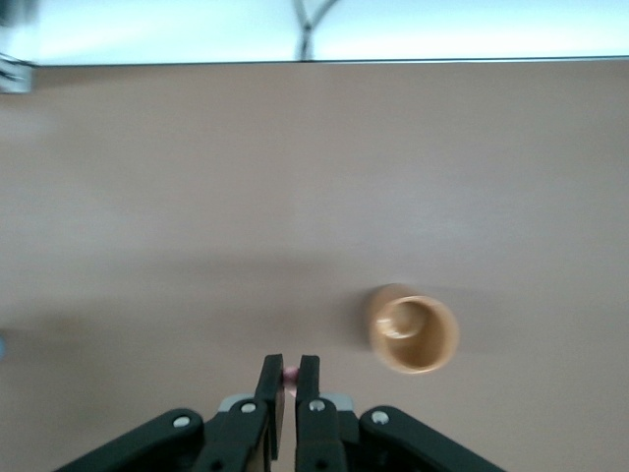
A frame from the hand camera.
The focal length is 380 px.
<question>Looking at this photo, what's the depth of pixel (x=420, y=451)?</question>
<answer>Roughly 0.094m.</answer>
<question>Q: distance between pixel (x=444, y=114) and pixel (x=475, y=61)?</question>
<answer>Roughly 0.084m.</answer>
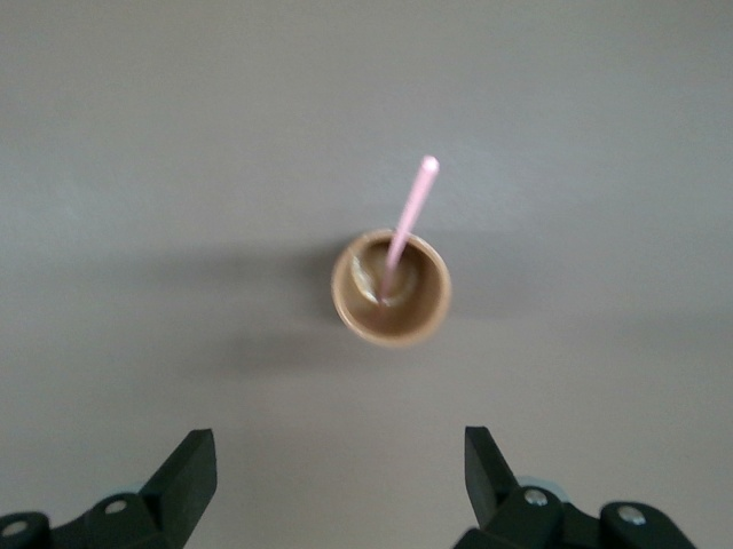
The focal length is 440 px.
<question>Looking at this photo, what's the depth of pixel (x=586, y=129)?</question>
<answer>Roughly 0.417m.</answer>
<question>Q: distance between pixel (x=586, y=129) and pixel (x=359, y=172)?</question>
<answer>Roughly 0.220m.</answer>
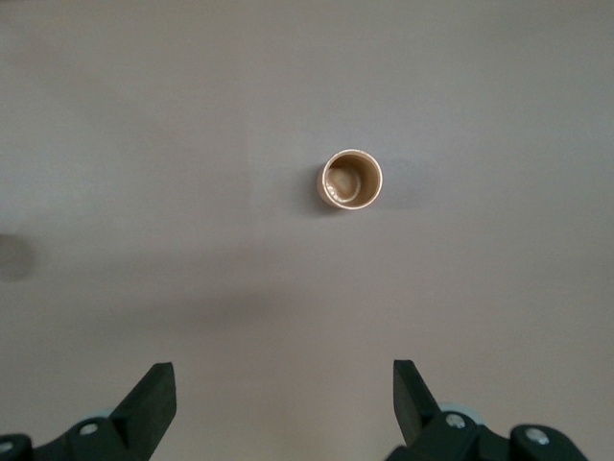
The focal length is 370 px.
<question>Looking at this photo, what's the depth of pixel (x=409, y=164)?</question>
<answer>Roughly 0.622m.</answer>
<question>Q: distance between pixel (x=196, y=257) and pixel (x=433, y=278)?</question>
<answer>Roughly 0.407m.</answer>
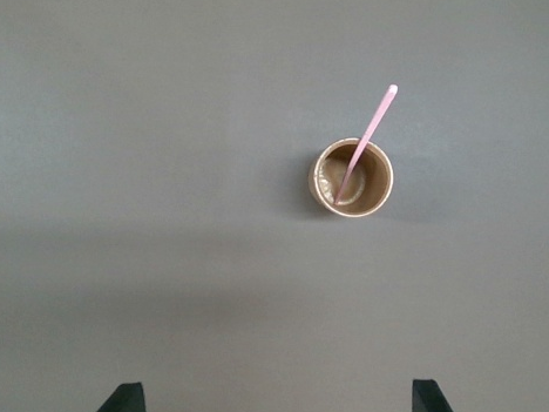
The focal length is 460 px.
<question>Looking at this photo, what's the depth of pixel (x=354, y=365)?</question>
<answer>Roughly 0.590m.</answer>
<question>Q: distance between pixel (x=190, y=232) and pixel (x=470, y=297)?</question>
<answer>Roughly 0.378m.</answer>
